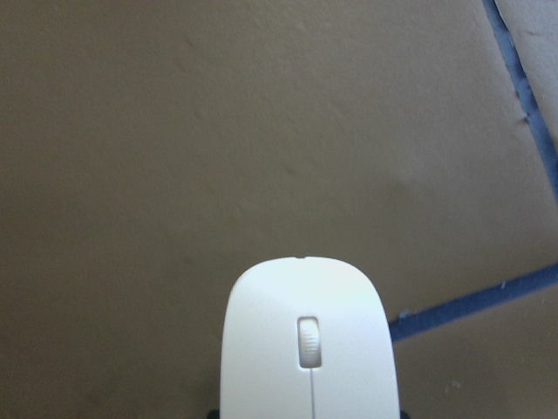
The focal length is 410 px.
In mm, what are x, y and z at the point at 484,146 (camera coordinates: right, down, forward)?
(113, -36, 224)

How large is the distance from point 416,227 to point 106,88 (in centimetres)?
17.4

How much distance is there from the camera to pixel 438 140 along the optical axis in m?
0.22

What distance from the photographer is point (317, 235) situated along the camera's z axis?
0.21 m

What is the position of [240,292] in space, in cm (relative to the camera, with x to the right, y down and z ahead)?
(-1.3, 2.6, 12.9)

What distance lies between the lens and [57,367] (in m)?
0.18

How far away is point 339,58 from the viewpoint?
0.729 ft

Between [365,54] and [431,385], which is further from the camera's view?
[365,54]

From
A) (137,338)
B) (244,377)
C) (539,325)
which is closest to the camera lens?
(244,377)

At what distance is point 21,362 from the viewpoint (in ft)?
0.60

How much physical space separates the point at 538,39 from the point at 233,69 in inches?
7.12

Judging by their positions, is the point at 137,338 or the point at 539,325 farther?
the point at 539,325

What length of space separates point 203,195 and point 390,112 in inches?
4.33

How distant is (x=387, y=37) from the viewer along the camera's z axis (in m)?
0.23

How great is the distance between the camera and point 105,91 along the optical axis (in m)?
0.21

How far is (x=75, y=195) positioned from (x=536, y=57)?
26.6 cm

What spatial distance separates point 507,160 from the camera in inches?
8.82

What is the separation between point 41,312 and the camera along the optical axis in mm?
187

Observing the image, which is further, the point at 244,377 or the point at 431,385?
the point at 431,385

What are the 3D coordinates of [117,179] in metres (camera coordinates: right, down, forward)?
(-0.080, -0.016, 0.199)

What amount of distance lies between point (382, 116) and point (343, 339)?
5.39 inches

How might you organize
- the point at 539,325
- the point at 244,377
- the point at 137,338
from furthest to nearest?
1. the point at 539,325
2. the point at 137,338
3. the point at 244,377
